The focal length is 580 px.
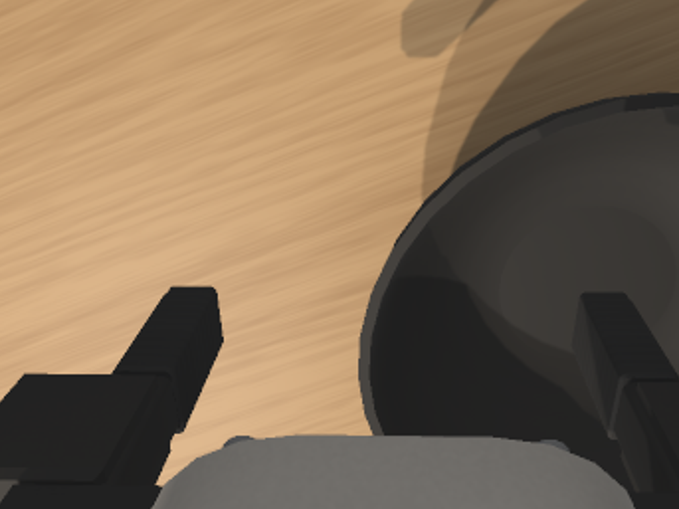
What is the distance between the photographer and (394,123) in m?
0.18

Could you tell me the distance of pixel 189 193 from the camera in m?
0.19

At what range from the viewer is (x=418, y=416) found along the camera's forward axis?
192 millimetres

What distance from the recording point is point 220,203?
0.19 metres

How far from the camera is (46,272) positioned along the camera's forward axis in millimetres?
210

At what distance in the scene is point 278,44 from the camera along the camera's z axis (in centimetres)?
16.8

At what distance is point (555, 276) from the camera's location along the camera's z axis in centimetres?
19.1

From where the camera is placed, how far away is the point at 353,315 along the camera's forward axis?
209 mm

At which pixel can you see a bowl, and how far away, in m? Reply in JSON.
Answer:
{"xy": [664, 228], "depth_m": 0.180}
